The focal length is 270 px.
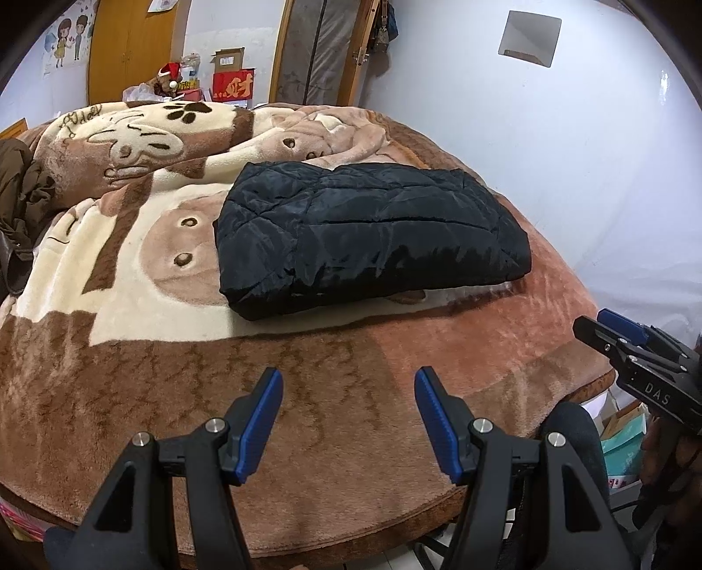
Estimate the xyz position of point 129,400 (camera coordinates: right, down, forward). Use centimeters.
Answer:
(-23.6, 10.8, 20.7)

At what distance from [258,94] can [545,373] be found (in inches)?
117.81

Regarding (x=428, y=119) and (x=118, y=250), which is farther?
(x=428, y=119)

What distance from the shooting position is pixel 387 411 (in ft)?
0.854

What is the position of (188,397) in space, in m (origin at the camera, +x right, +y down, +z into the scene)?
(-0.165, 0.100, 0.233)

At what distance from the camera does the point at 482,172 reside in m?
1.317

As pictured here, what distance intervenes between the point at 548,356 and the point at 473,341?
14.6cm

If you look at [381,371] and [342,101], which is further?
[342,101]

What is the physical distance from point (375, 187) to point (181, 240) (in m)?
0.324

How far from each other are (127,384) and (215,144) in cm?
56.2

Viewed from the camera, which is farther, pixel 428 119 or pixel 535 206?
pixel 428 119

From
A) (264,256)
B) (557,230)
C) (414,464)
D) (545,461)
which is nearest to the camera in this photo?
(545,461)

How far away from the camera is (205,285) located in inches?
13.34

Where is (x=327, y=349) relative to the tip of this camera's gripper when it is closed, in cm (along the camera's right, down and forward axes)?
(-2.2, 2.1, 17.6)

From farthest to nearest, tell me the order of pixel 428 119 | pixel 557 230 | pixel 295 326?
pixel 428 119 > pixel 557 230 > pixel 295 326

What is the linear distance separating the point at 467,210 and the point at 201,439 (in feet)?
1.389

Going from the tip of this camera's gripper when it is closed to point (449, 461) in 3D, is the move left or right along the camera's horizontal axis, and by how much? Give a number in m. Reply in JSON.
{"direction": "right", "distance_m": 0.032}

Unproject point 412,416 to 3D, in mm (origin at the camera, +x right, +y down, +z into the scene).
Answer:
(69, 121, 258)

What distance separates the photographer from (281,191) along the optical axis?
1.117 ft

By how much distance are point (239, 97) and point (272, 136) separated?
7.065ft

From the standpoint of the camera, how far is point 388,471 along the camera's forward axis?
0.216 meters

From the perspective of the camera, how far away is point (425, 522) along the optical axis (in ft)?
0.623

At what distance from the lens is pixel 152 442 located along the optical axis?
0.062 m

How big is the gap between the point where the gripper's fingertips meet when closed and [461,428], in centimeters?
6.7

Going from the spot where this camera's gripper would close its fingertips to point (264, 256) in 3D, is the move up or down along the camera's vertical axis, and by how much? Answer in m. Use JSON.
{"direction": "up", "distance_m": 0.083}

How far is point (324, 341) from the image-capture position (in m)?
0.315

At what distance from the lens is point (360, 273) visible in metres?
0.295
